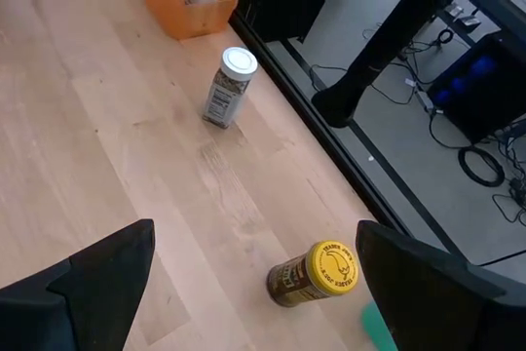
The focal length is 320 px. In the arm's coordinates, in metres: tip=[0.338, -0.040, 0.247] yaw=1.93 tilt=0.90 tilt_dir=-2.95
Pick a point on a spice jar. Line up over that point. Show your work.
Spice jar: at (238, 64)
Where the gripper would land: (184, 315)
Offset right in the picture ~ 0.034 m
Offset up in the picture ~ 0.263 m
Picture right, in the arm's axes = (cos(yaw), sin(yaw)) = (cos(1.93), sin(1.93)) = (-0.352, 0.936)
Picture up, in the arm's axes = (-sin(yaw), cos(yaw)) = (-0.936, -0.352)
Move = offset right * picture right + offset up * picture up = 0.034 * (-0.352, 0.936) + 0.263 * (-0.936, -0.352) = (-0.258, -0.061) m
Goal = tip + move = (0.338, -0.040) + (-0.258, -0.061) = (0.080, -0.101) m
Length of the move = sqrt((-0.258)**2 + (-0.061)**2) = 0.265 m
Lined up to begin with (within 0.02 m)? 0.265 >= 0.02, so no
